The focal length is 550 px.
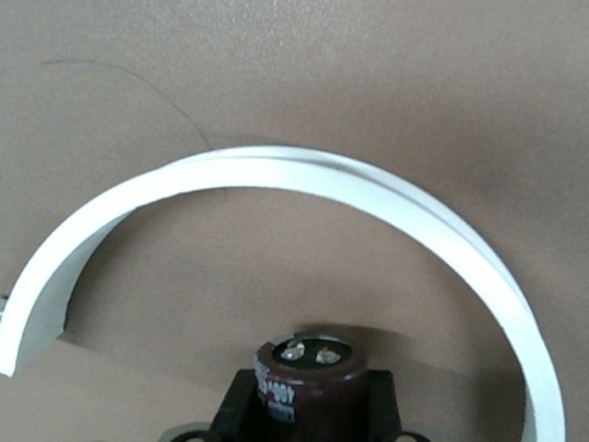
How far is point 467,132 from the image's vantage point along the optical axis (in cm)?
14.0

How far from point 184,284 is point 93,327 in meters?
0.037

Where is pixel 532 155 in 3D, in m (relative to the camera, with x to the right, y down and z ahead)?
(0.063, -0.017, 0.138)

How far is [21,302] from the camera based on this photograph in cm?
15.6

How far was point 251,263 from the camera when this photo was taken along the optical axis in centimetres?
16.4

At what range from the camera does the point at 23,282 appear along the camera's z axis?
155 millimetres

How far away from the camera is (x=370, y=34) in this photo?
0.453 feet

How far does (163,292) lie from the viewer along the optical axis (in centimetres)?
17.3

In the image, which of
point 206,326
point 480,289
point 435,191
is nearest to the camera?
point 480,289

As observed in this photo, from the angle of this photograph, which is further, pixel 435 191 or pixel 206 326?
pixel 206 326

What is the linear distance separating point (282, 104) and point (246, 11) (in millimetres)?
26

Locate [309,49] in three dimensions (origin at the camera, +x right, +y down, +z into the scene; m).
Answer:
(0.004, -0.045, 0.143)

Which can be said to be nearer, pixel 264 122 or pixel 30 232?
pixel 264 122

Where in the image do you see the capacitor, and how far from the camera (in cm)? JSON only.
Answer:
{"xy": [309, 427], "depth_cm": 13.5}

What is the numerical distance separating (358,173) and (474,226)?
37 mm

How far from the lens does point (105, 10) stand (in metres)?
0.152

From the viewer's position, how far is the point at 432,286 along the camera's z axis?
0.154 metres
